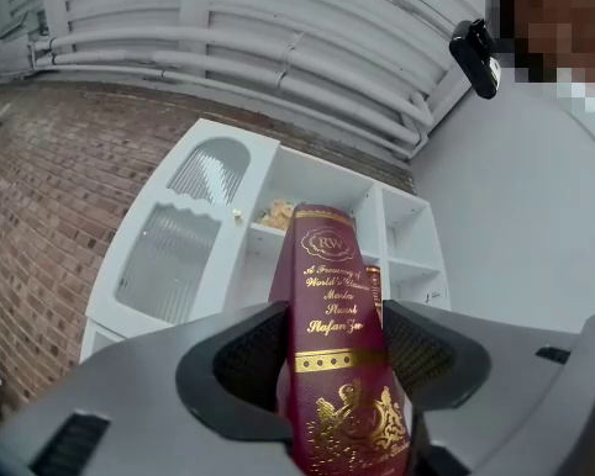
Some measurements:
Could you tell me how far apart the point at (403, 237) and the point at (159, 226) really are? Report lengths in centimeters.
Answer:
92.6
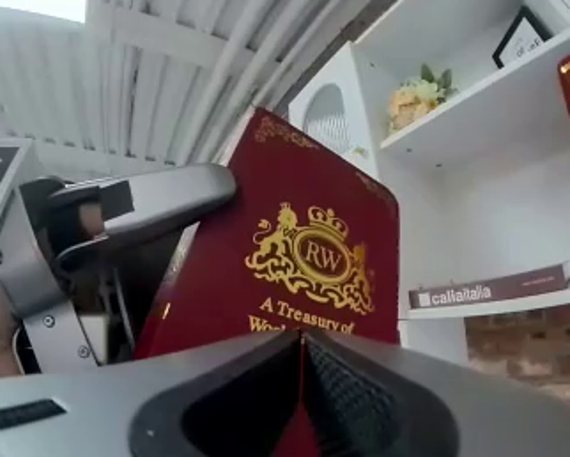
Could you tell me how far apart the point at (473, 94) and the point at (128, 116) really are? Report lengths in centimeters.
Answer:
274.0
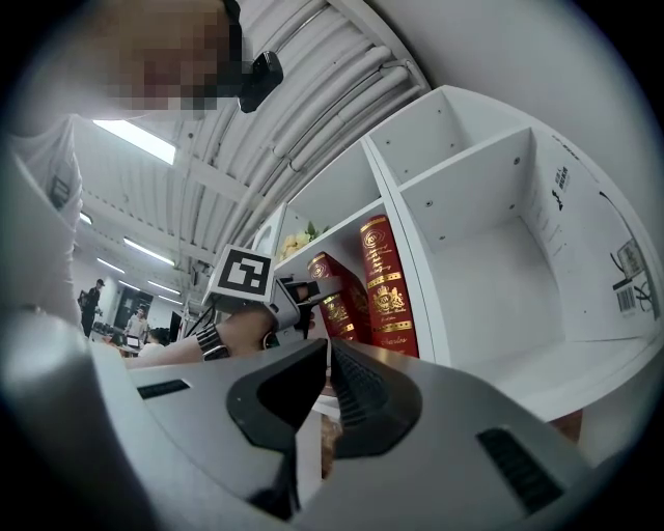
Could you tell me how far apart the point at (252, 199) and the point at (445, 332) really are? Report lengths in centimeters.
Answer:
162.0
